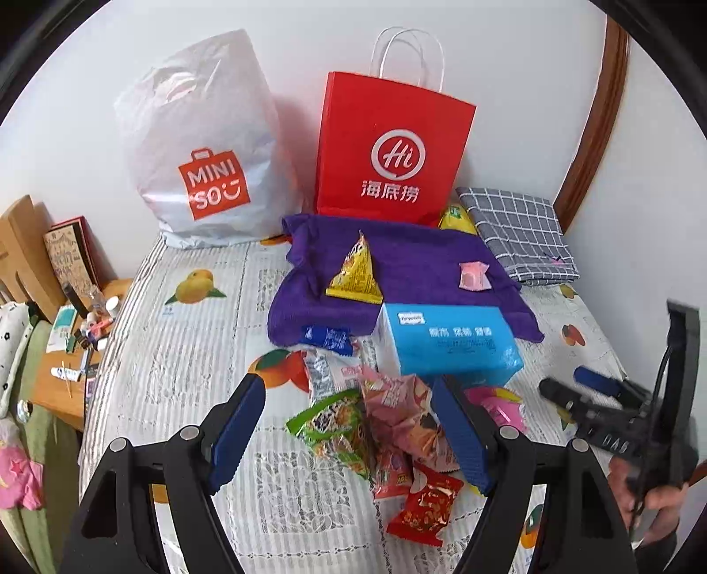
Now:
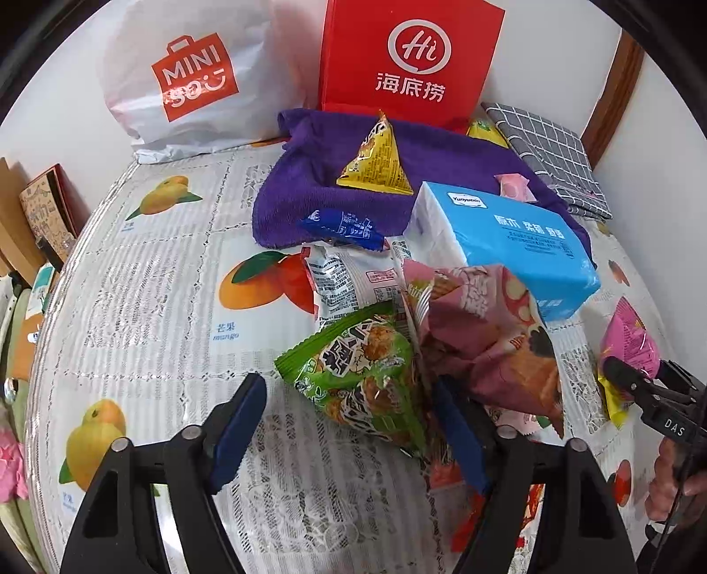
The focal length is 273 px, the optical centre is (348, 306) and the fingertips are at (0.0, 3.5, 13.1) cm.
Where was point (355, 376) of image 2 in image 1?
[330, 432]
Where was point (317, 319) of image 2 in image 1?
[311, 398]
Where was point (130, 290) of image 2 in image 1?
[179, 366]
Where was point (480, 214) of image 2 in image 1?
[418, 330]
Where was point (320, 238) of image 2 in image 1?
[313, 345]
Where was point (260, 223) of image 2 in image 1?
[273, 329]
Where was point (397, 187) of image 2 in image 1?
[370, 294]
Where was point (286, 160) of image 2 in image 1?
[290, 278]
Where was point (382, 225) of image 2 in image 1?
[357, 327]
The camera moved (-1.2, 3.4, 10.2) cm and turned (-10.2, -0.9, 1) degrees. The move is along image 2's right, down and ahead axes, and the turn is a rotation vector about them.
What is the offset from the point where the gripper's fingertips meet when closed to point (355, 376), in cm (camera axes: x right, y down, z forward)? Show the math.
Same point in image 1: (330, 432)
Lens distortion: small
With the camera's turn undone = (330, 432) rotated by (10.2, 0.9, -1) degrees = (337, 377)
Parallax in x = 337 - 355 = -18 px
Pixels from centre = 337 - 348 = -11 px
Depth = (focal length * move right - pixels from centre * move ahead) / parallax = (273 * (-1.2) - (-11) * 10.2) / (-18) = (-327.6 - (-112.2)) / (-18) = -215.4 / (-18) = 12.0 cm
Right of the camera = (x - centre x) * depth / focal length = (355 - 348) * 12.0 / 273 = 0.3 cm
Down from the camera = (y - centre y) * depth / focal length = (376 - 306) * 12.0 / 273 = 3.1 cm
From the fingertips = (right, down, depth) - fingertips = (0.3, 3.1, 12.0) - (0.0, 3.5, 13.1) = (0.3, -0.4, -1.1) cm
Between the fingers? yes
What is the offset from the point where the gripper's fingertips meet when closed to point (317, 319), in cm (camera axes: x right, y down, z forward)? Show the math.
Same point in image 1: (311, 398)
Lens distortion: too large to triangulate
Estimated depth ~ 15.0 cm
Right of the camera = (x - centre x) * depth / focal length = (317 - 348) * 15.0 / 273 = -1.7 cm
Down from the camera = (y - centre y) * depth / focal length = (319 - 306) * 15.0 / 273 = 0.7 cm
From the fingertips = (right, down, depth) - fingertips = (-1.7, 0.7, 15.0) - (0.0, 3.5, 13.1) = (-1.7, -2.8, 1.9) cm
Between the fingers? no
